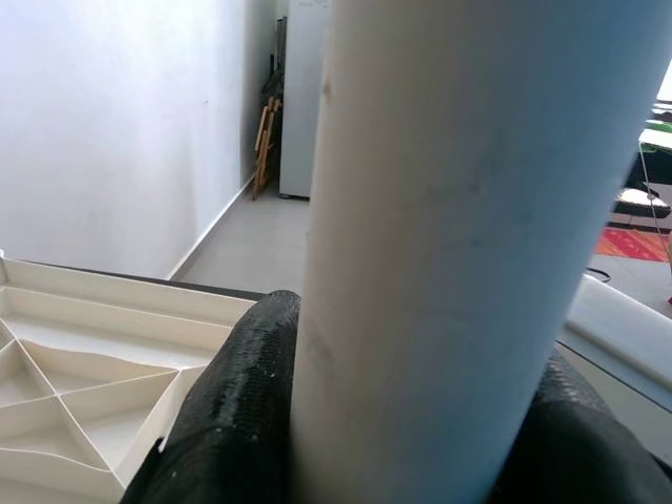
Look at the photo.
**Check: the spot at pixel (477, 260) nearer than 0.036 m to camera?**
No.

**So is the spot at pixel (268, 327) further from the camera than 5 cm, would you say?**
Yes.

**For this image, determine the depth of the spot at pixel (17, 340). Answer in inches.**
15.7 in.

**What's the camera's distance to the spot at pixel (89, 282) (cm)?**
47.2 cm.

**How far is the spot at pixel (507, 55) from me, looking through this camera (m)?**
0.042 m.

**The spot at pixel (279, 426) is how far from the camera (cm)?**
6.0 cm.

